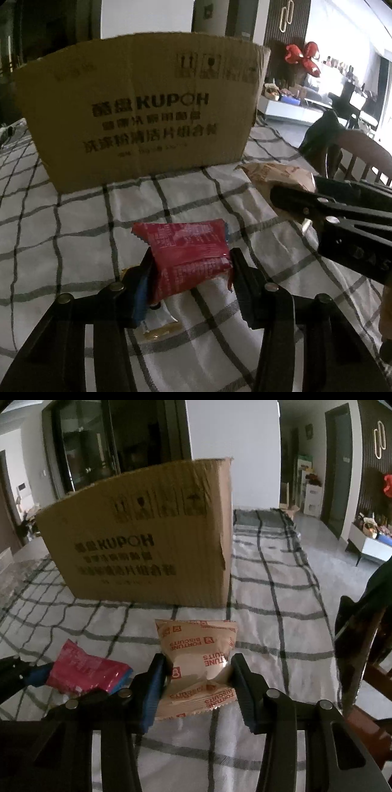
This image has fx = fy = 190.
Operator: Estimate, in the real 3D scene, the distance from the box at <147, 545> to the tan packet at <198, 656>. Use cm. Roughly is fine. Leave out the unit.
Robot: 11
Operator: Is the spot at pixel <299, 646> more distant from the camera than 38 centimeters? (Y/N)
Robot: N
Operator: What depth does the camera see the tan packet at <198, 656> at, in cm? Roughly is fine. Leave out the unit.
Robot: 10
